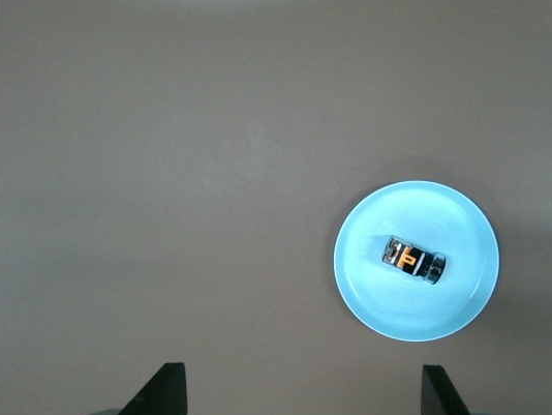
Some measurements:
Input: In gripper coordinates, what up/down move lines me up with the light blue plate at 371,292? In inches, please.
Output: 1.3 inches down
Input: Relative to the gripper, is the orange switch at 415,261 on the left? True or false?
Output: false
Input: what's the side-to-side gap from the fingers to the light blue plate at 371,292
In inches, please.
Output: 2.4 inches to the right
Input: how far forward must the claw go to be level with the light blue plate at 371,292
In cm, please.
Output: 31.6 centimeters
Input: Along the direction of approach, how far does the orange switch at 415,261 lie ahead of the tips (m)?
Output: 0.276 meters
